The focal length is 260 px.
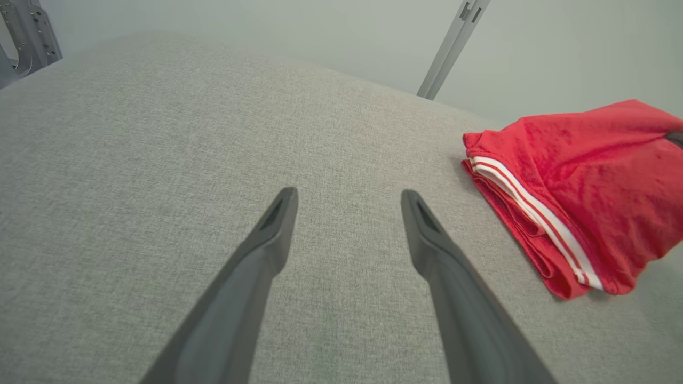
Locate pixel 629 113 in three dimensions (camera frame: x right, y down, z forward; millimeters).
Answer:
(276, -66, 234)

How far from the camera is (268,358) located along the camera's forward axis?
131 millimetres

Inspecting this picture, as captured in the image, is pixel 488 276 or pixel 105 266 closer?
pixel 105 266

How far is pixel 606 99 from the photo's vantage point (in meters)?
0.782

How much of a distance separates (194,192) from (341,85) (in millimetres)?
253

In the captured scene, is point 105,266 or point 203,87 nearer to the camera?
point 105,266

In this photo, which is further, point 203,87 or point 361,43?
point 361,43

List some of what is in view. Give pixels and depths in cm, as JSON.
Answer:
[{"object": "garment", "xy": [581, 186], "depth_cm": 22.3}]

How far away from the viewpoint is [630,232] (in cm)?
20.0

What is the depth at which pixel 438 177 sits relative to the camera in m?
0.262

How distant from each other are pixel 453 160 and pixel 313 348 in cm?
23.8

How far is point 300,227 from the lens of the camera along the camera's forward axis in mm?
182

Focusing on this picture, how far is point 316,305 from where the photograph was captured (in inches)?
6.02

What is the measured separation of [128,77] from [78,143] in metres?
0.103

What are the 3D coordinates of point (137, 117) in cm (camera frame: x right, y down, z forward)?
(-16.9, -5.4, 21.1)

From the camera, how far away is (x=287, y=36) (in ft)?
2.024

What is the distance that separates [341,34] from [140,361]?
26.78 inches

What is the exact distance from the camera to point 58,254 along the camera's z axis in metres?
0.130
